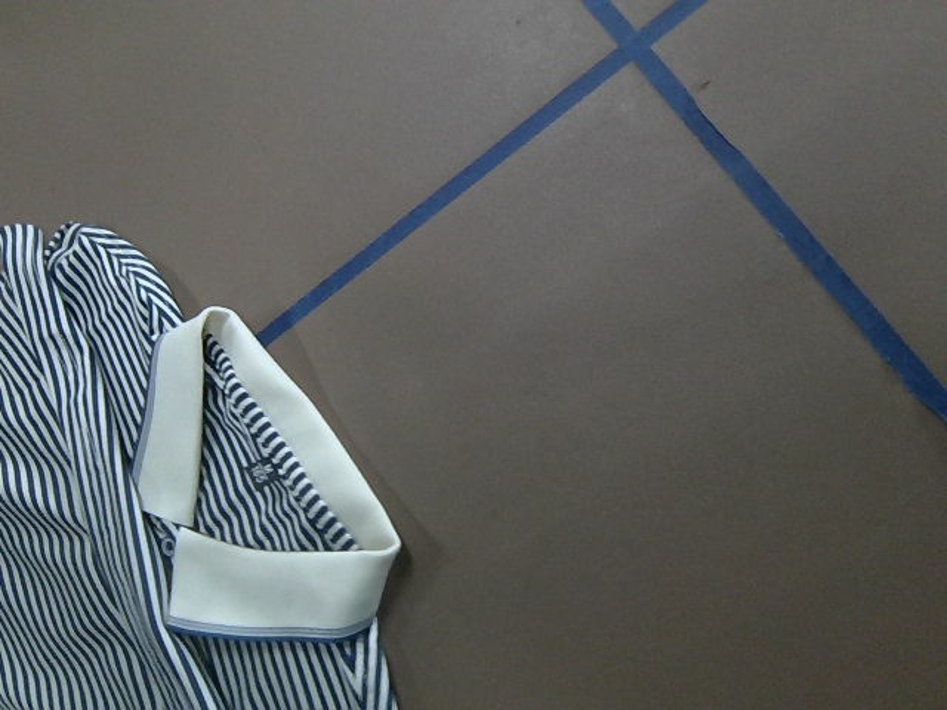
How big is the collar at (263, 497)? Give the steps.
Physical size ≈ 16.3 cm
Edge pixels: (221, 308), (295, 637)
Size in the image = √((295 − 221)² + (637 − 308)²) = 337 px
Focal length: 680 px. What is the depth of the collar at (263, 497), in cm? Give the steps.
Distance from the camera = focal length × physical size / size in the image = 680 × 16.3 / 337 = 32.9 cm
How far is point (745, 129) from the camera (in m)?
0.292
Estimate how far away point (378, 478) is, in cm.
32.4
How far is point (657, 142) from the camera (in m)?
0.305
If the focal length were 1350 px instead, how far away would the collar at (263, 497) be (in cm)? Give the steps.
Distance from the camera = focal length × physical size / size in the image = 1350 × 16.3 / 337 = 65.3 cm
